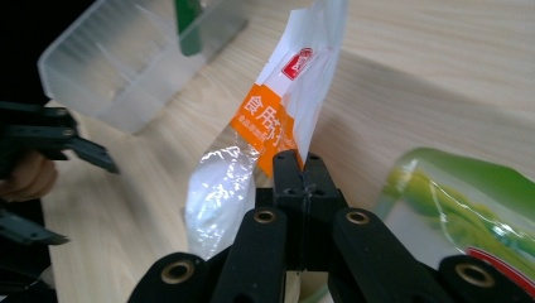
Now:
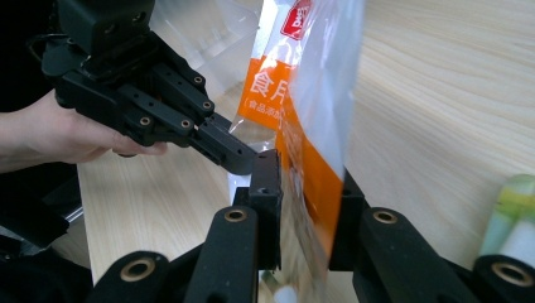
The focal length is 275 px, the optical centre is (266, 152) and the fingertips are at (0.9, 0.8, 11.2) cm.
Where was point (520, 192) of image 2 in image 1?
[404, 170]
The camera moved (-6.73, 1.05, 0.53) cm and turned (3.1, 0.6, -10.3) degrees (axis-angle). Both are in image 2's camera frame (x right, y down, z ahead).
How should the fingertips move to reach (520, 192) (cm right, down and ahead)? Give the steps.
Same point in image 1: (404, 170)
Lens distortion: small
Corrected for the turn = (404, 170) rotated by (-3.1, -0.6, 10.3) degrees = (395, 209)
Disparity in x = 395 - 520 = -125 px
Pixels from centre = 395 - 266 = 129 px
Depth = (focal length × move right - pixels from centre × move ahead) / disparity = (275 × (-6.73) - 129 × 0.53) / (-125) = (-1850.75 - 68.37) / (-125) = -1919.12 / (-125) = 15.4 cm
Right of the camera ≈ 14.4 cm
Down from the camera ≈ 2.3 cm
Offset = (right, down, depth) - fingertips = (14.4, 2.3, 15.4) - (0.9, 0.8, 11.2) = (13.5, 1.5, 4.2) cm
Between the fingers? no
